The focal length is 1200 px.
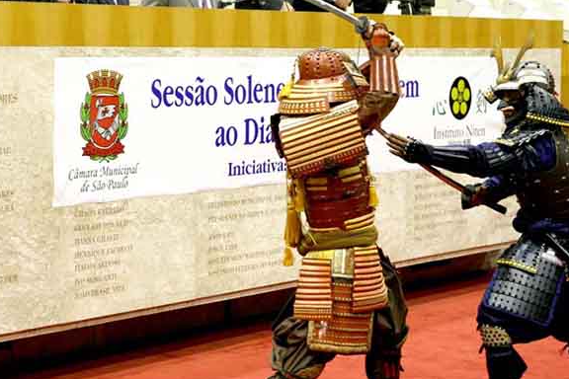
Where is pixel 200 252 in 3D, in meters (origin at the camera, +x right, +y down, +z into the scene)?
(-0.52, 0.39, 7.40)

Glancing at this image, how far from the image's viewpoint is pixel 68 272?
22.0ft

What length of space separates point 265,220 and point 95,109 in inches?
58.7

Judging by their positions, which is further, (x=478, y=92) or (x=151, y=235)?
(x=478, y=92)

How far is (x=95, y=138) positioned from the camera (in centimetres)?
679

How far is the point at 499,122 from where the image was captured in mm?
9491

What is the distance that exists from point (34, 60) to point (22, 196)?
29.0 inches

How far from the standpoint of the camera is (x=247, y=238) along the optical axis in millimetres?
7652

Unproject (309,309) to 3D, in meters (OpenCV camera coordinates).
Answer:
(0.11, 0.52, 5.18)

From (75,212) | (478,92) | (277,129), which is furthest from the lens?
(478,92)

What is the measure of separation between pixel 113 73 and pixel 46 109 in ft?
1.64

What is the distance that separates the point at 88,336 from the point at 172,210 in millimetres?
966

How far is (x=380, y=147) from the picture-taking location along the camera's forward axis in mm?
8443

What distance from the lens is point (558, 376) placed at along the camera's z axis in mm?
6792

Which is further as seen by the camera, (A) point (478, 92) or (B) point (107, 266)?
(A) point (478, 92)

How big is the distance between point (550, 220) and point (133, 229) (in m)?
2.45

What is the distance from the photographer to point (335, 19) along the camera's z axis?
26.6ft

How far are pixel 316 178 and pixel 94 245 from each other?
6.58 feet

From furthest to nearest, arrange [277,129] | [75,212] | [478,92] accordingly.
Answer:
[478,92], [75,212], [277,129]

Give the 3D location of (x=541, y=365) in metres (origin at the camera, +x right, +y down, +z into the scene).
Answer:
(1.51, 1.04, 7.04)

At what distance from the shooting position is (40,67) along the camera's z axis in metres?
6.52

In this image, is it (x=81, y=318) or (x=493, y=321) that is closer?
(x=493, y=321)

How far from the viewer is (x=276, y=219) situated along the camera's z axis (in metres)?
7.83
